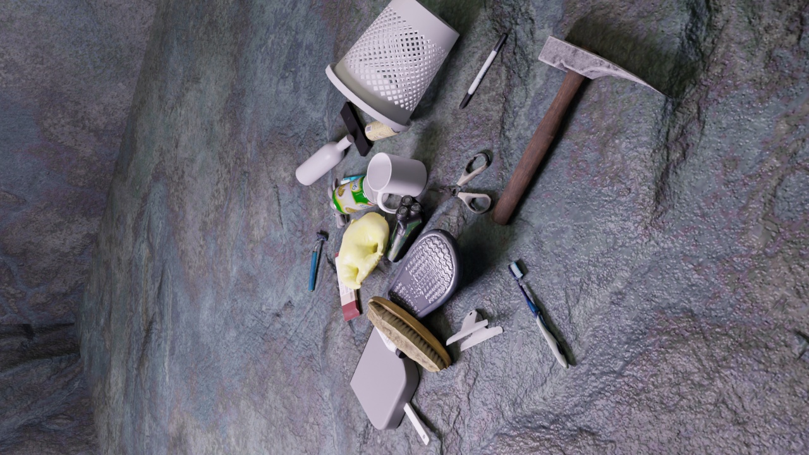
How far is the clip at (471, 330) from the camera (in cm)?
98.1
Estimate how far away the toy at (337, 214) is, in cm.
132.1
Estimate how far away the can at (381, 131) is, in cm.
120.5
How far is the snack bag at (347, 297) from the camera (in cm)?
127.6
